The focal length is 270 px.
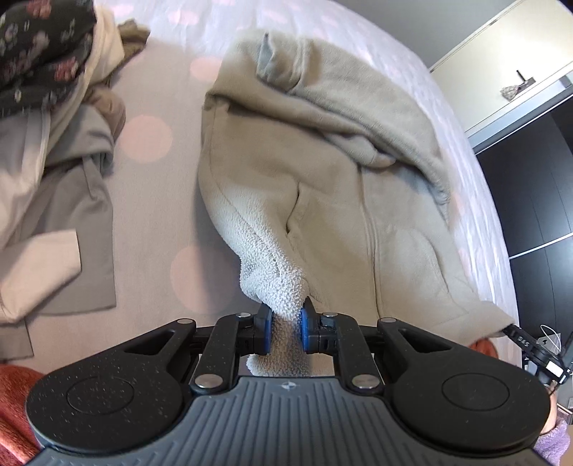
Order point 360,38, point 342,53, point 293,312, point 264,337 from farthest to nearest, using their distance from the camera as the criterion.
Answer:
1. point 360,38
2. point 342,53
3. point 293,312
4. point 264,337

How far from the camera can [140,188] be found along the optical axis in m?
0.268

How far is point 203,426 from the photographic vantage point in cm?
4.4

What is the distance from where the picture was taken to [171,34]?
352mm

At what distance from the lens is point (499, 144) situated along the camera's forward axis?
1.505 meters

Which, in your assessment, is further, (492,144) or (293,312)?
(492,144)

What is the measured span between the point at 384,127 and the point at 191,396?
480 millimetres

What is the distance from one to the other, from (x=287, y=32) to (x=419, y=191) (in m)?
0.503

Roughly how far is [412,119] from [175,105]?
0.441 metres

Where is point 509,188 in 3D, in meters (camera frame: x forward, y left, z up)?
(1.454, -1.636, 0.388)

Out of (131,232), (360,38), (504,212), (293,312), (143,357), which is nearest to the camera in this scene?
(143,357)

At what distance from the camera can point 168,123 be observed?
307 millimetres

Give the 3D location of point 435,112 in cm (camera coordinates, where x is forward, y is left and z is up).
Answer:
(81.8, -55.7, 48.8)

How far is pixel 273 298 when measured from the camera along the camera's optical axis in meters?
0.133

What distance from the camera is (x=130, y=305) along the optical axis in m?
0.229

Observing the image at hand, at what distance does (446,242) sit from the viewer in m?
0.471

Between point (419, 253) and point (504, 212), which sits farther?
point (504, 212)

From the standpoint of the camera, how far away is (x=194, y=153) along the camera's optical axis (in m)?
0.314

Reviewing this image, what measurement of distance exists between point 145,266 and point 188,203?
87 mm

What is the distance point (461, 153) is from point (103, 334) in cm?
112.2

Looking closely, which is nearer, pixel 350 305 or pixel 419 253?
pixel 350 305

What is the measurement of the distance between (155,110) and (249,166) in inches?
6.33

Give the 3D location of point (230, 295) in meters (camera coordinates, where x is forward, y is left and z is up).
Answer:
(0.281, 0.063, -0.059)
